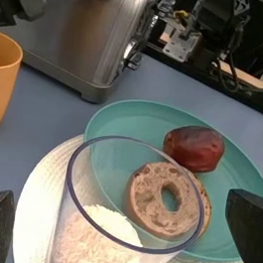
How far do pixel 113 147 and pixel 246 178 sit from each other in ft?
0.975

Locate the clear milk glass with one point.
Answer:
(111,222)

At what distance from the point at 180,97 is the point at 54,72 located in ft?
0.836

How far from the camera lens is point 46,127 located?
42.3 centimetres

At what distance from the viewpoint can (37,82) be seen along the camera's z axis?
48.7 centimetres

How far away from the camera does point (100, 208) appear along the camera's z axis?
24.4 centimetres

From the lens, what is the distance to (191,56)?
2.389 feet

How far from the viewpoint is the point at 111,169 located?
23.6 cm

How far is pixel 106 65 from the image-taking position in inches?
18.53

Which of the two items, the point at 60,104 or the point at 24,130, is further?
the point at 60,104

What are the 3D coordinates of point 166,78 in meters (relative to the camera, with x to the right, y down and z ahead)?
(0.067, -0.105, 0.668)

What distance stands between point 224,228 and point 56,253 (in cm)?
24.6

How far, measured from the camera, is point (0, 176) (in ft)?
1.099

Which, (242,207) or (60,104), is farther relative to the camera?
(60,104)

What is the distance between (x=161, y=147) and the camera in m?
0.476

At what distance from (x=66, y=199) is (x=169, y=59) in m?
0.590

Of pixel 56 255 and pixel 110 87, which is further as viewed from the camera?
pixel 110 87

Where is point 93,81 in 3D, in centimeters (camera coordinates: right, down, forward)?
(-5.7, -7.5, 48.3)
